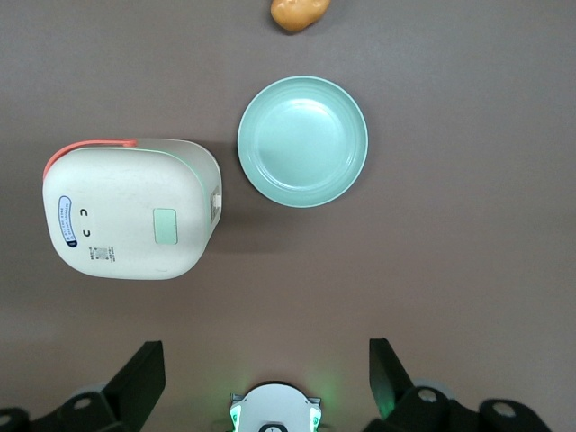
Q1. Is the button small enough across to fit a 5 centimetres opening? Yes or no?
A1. Yes.

